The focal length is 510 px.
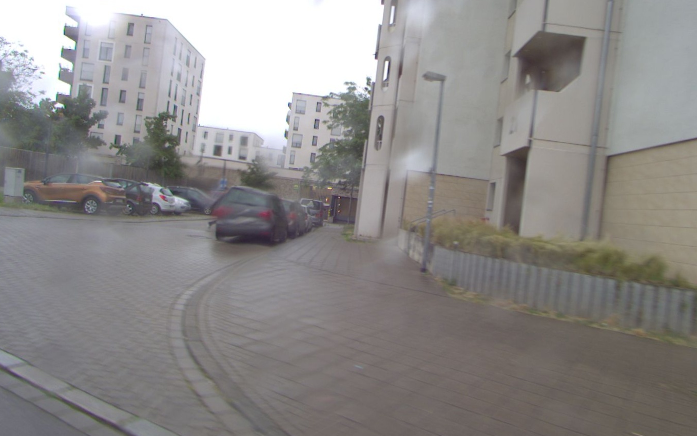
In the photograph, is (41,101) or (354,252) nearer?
(354,252)

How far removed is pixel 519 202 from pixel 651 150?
4.36 m

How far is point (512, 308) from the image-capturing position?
868 cm

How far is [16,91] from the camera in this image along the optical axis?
4514cm

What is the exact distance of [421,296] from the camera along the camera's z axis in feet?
29.5

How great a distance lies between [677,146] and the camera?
9344mm

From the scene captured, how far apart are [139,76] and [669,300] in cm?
6963

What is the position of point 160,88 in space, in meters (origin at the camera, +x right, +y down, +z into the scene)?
(-24.71, -16.47, 66.88)

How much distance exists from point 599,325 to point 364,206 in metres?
16.0

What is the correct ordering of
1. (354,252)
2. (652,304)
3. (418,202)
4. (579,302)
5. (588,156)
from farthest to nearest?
(418,202) > (354,252) > (588,156) > (579,302) > (652,304)

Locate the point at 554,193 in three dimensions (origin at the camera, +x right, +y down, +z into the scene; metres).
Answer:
(4.83, -0.55, 11.78)

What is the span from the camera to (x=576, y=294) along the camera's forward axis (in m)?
8.50

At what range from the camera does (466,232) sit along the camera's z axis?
11160 millimetres

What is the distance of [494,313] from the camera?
27.0 ft

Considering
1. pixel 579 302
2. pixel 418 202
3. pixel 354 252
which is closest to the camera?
pixel 579 302

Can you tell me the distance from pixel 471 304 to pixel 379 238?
14.2 meters

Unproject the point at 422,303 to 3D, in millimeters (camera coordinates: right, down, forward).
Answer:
(1223, 1350, 8289)

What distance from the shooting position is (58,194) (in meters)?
20.2

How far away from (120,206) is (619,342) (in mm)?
19192

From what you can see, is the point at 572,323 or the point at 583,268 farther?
the point at 583,268

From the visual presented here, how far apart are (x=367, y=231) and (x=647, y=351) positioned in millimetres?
16929

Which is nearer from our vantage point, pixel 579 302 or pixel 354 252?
pixel 579 302

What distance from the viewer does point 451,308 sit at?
8.06m
